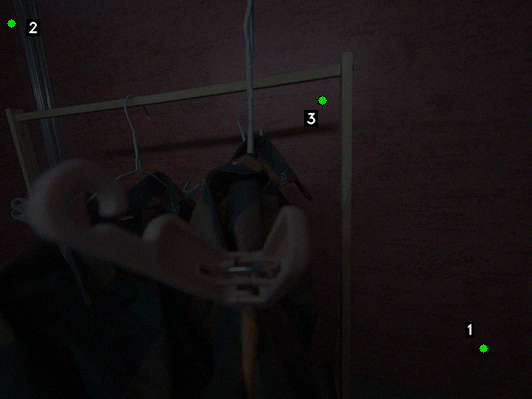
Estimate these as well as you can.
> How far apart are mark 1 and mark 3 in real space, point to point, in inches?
21.7 inches
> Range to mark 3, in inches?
17.6 inches
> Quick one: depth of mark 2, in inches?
21.4 inches
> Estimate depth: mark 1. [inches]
19.1 inches
